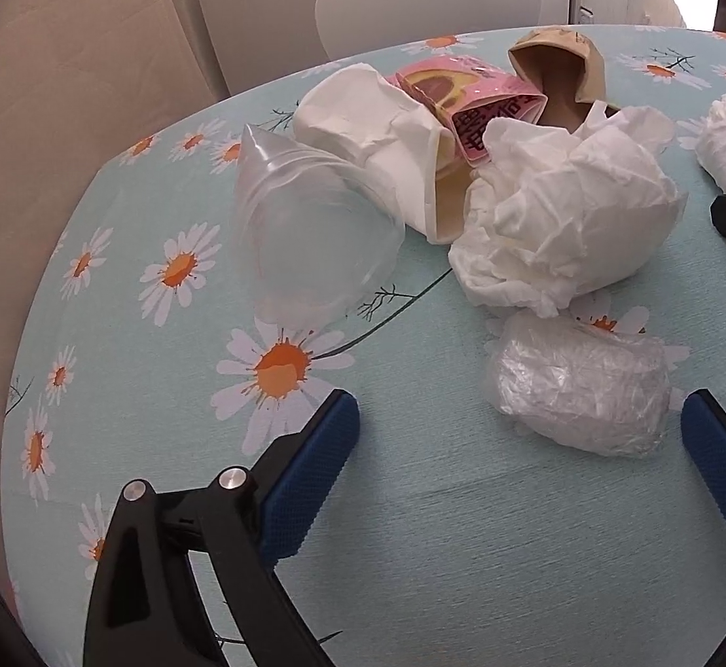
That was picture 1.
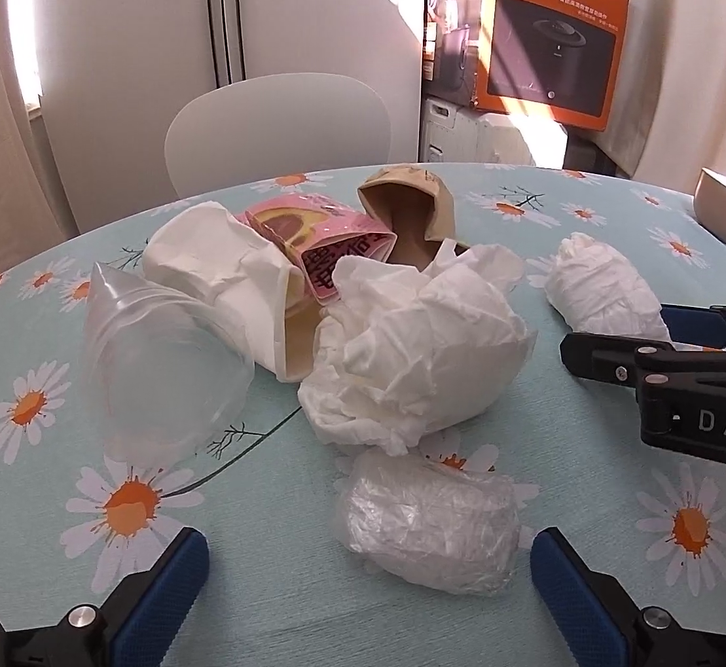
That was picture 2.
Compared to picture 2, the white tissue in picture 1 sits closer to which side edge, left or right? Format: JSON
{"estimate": "right"}
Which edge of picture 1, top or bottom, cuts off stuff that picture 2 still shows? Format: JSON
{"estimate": "top"}
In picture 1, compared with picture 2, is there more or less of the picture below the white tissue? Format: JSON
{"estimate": "more"}
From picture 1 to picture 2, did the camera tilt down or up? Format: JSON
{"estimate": "up"}
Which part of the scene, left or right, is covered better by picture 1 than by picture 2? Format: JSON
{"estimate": "left"}
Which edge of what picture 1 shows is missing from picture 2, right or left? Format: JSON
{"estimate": "left"}
